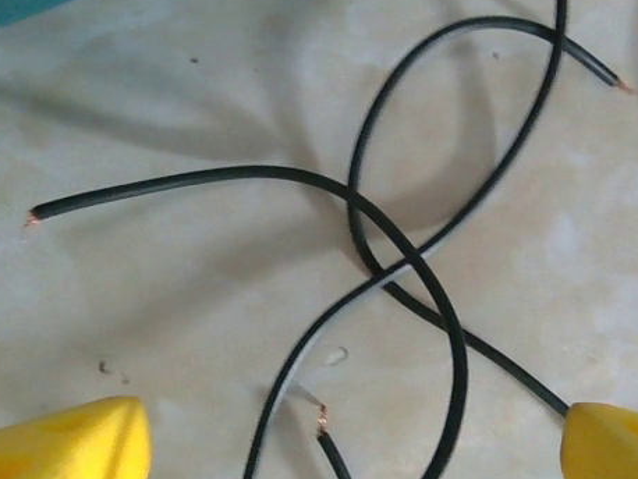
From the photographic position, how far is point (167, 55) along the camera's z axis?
13.8 centimetres

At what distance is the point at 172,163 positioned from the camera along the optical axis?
0.455ft

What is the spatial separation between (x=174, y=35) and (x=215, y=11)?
12 mm

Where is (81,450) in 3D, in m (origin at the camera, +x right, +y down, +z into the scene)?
(-0.032, 0.028, 0.076)

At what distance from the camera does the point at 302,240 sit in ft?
0.465

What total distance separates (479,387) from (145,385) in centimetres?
8.7

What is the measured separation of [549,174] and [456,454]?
8.0 cm

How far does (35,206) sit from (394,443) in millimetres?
108

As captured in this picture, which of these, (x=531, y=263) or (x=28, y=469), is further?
(x=531, y=263)

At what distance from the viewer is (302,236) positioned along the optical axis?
14.2 centimetres

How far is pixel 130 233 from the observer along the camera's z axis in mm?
138

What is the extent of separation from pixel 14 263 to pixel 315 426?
0.276 ft

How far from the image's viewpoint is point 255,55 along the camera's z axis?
0.140 metres

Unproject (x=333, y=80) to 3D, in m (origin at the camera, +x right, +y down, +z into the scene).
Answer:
(0.004, -0.042, 0.142)

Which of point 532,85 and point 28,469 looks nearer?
point 28,469

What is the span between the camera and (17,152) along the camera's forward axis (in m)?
0.135

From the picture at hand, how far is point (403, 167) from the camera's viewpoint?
0.144m

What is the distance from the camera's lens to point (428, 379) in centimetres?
14.5

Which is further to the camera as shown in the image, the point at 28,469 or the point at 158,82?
the point at 158,82

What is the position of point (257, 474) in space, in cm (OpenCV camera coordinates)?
(-1.6, 6.0, 14.1)

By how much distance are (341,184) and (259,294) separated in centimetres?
3.5
